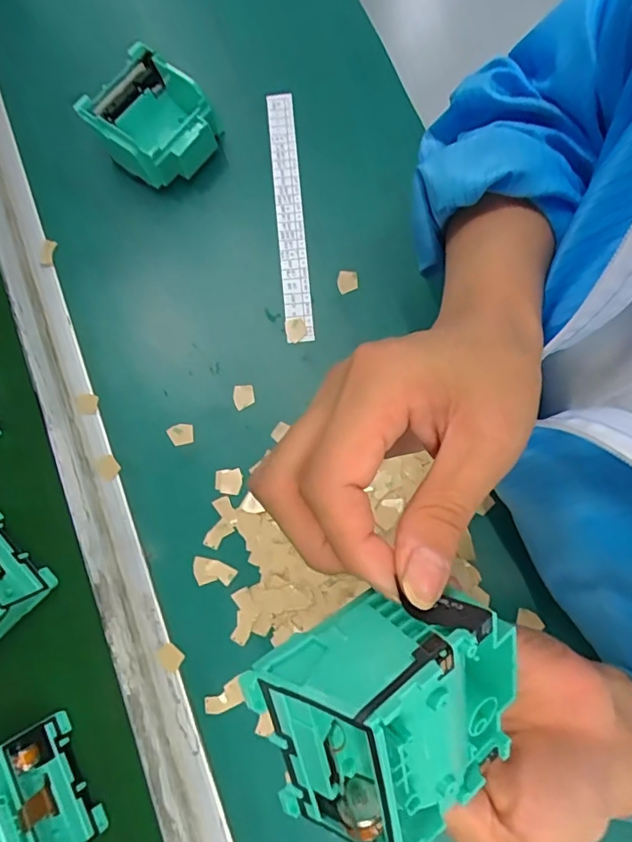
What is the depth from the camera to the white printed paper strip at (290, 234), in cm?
40.1
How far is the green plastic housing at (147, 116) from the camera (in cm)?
39.8
